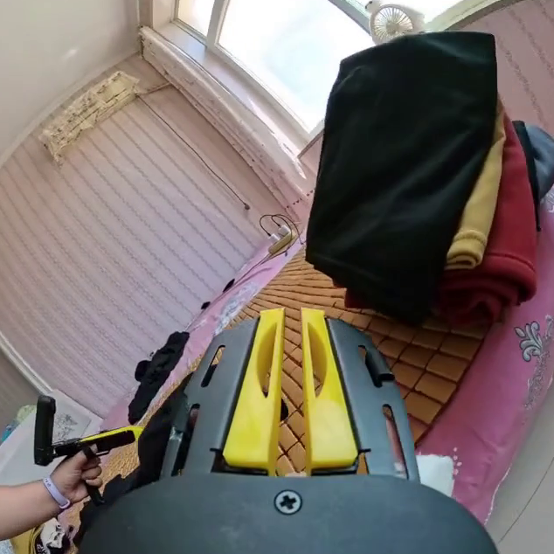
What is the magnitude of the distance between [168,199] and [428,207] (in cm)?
232.2

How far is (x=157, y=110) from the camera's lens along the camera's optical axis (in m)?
2.01

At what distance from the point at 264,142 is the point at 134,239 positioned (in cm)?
139.7

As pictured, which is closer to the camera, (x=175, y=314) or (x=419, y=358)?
(x=419, y=358)

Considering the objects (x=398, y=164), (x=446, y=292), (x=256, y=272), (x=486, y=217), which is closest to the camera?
(x=486, y=217)

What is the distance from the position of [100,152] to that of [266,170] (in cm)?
161.2

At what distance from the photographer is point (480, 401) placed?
169 millimetres

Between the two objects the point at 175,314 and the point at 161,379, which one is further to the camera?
the point at 175,314

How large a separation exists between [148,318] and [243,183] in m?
1.54

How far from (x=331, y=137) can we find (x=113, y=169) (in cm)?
239.8

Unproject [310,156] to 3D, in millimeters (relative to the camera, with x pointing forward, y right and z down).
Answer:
(1891, 262, -984)

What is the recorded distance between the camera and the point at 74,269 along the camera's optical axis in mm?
1831

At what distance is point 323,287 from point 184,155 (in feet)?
7.15

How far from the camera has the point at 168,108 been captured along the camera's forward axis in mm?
2037

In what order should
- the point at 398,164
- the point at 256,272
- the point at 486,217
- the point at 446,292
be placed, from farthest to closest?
the point at 256,272
the point at 398,164
the point at 446,292
the point at 486,217

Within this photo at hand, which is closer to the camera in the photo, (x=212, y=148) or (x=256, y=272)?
(x=256, y=272)

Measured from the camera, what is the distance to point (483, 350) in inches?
7.65

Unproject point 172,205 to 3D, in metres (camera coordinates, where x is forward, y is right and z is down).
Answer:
(2.128, -0.954, -0.669)

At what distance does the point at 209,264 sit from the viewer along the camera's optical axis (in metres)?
2.23

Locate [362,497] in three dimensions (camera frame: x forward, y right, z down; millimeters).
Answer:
(37, 18, 47)

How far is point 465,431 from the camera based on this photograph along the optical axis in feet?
0.52

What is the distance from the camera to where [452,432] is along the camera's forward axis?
16.5cm

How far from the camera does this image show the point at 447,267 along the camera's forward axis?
0.580 ft
